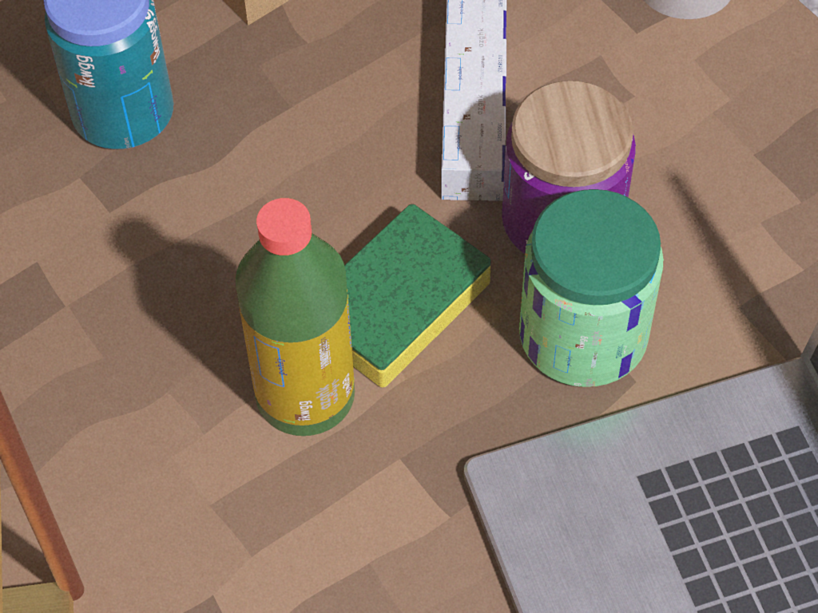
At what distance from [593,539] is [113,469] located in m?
0.308

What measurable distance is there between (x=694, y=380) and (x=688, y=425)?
0.043 m

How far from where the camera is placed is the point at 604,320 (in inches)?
42.89

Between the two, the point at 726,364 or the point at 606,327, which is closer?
the point at 606,327

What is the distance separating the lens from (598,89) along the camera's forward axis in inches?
45.69

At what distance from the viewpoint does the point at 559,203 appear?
1105 millimetres

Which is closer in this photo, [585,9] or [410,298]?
[410,298]

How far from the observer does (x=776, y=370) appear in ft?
3.796

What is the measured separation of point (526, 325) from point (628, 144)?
13.3cm

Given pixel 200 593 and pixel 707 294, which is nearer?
pixel 200 593

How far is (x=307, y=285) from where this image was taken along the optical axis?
102.2 centimetres

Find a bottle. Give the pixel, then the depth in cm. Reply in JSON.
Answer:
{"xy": [295, 322], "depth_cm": 103.2}

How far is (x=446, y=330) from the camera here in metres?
1.190

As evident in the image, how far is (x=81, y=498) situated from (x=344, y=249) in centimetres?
24.9

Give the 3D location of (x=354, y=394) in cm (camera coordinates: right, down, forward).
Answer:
(-3.6, 5.8, 116.2)

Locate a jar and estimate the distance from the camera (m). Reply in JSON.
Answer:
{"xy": [589, 287], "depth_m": 1.072}

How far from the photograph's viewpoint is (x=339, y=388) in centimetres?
111.8

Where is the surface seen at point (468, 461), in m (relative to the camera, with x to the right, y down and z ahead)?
(0.038, 0.098, 1.126)

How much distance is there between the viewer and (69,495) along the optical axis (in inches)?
44.46
